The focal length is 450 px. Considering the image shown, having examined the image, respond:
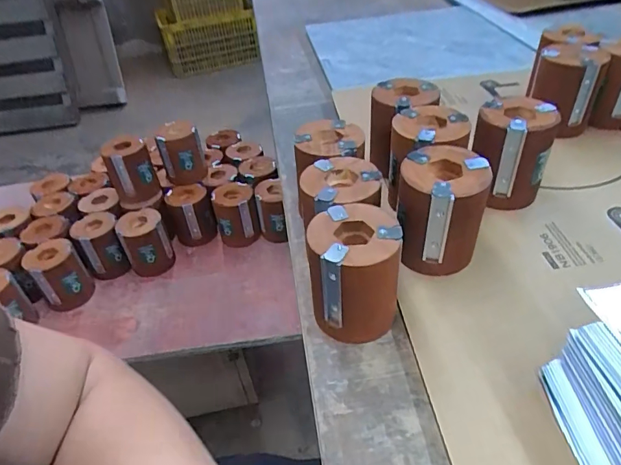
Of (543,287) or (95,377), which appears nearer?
(95,377)

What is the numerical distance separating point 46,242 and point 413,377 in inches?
26.69

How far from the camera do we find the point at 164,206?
842 millimetres

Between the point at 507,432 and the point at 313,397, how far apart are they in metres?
0.149

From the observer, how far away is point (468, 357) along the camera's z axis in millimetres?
378

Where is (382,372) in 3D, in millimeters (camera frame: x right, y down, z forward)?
(62, 120, 383)

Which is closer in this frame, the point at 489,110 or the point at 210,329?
the point at 489,110

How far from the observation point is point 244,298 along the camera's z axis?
0.771 metres

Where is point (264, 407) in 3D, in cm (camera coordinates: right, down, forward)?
(-11.1, 42.2, 107.6)

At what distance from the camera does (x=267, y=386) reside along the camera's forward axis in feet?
3.502

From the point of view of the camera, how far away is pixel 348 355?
398mm

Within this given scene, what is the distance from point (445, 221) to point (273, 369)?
769 millimetres

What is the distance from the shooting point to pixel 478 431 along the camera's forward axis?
0.334m

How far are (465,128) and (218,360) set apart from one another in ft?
2.429

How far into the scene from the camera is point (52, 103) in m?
2.401

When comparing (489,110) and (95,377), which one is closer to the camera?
(95,377)

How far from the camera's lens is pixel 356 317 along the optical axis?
1.271 ft

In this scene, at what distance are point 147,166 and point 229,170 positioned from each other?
6.43 inches

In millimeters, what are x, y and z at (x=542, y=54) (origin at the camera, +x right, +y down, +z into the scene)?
(322, -248, 621)

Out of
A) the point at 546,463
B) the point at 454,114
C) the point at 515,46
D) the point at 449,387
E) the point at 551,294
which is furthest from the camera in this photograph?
the point at 515,46

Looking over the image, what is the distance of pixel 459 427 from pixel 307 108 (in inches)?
24.06

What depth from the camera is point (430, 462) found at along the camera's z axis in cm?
32.5

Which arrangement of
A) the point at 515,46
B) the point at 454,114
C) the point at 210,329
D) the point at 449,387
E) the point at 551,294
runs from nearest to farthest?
1. the point at 449,387
2. the point at 551,294
3. the point at 454,114
4. the point at 210,329
5. the point at 515,46
